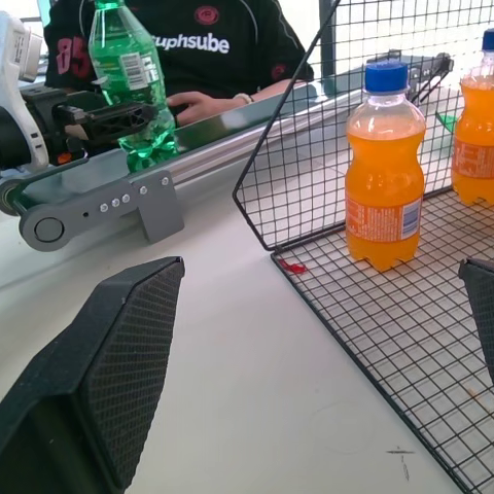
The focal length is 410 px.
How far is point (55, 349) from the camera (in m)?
0.062
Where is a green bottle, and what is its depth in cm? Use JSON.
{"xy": [121, 46], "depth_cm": 37.6}
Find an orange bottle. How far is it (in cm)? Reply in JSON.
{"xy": [490, 87], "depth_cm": 34.9}
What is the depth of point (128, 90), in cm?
39.1
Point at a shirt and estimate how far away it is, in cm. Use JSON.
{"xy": [222, 48], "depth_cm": 88.4}
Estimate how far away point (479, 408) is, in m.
0.238
